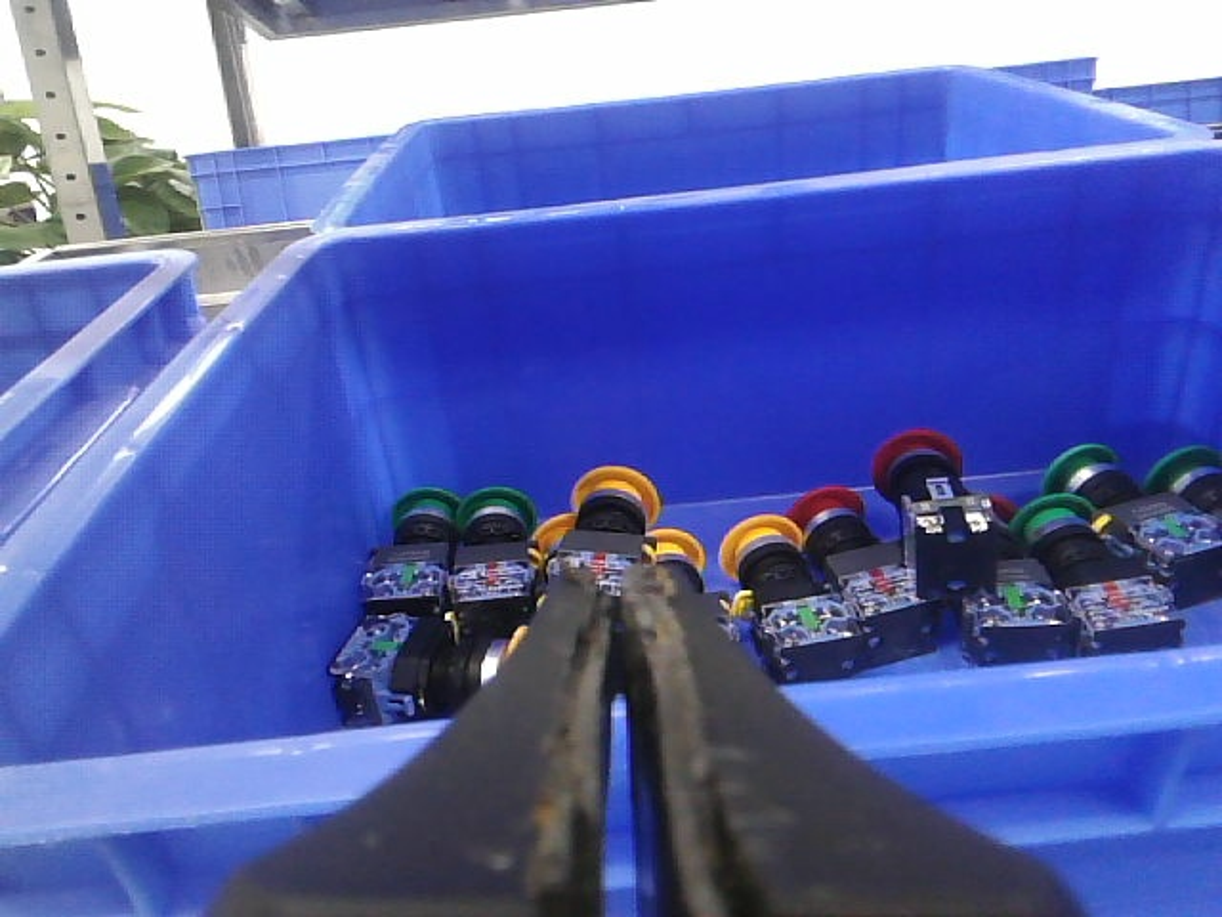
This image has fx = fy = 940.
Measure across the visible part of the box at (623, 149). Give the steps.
True size ≈ 42.2 cm
Edge pixels: (353, 174), (1108, 107)
Apparent size = √((1108 - 353)² + (174 - 107)²) = 758 px
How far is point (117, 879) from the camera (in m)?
0.173
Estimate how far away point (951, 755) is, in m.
0.167
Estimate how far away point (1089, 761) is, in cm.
17.2
